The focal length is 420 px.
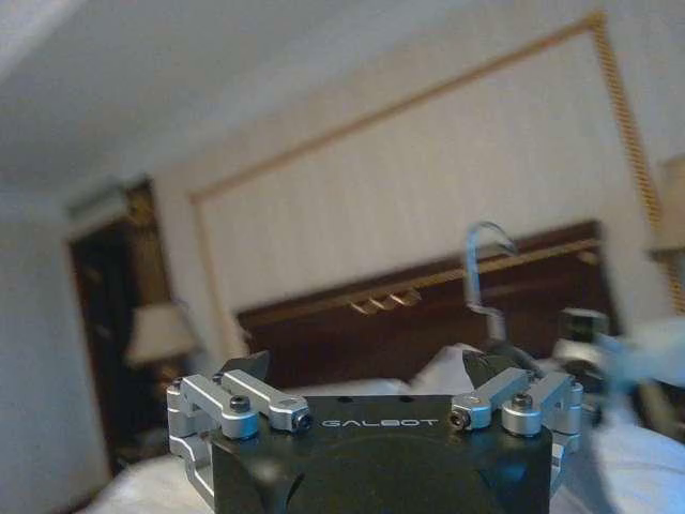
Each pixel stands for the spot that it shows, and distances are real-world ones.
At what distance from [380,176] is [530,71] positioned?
0.81m

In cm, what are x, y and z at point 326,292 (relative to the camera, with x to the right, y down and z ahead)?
(-9.3, 16.2, 225.2)

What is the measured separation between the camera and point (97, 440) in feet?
11.00

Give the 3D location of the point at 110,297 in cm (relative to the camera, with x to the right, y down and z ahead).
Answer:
(-198.4, 29.4, 356.1)

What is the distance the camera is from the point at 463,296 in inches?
75.85

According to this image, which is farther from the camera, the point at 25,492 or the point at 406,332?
the point at 25,492

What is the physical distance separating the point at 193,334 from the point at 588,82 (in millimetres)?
2506

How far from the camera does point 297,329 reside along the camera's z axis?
2354 millimetres

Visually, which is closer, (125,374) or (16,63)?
(16,63)

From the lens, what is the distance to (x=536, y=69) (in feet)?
5.91

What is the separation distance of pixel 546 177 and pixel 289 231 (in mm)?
1348

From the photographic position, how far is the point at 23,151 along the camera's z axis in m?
2.71

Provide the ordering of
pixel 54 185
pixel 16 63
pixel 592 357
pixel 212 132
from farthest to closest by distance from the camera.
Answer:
pixel 54 185 → pixel 212 132 → pixel 16 63 → pixel 592 357

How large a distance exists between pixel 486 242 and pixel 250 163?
4.761 feet

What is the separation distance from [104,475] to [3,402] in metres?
0.96

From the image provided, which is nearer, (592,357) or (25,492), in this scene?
(592,357)

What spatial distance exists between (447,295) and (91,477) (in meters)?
3.15

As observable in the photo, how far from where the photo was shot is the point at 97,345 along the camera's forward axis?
340.1 centimetres

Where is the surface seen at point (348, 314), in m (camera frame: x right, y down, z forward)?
(0.021, 0.269, 2.198)

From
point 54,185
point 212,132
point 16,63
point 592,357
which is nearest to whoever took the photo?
point 592,357

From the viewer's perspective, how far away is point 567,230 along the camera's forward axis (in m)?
1.71

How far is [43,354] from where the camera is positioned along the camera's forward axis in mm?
3175

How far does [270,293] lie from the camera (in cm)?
249.7
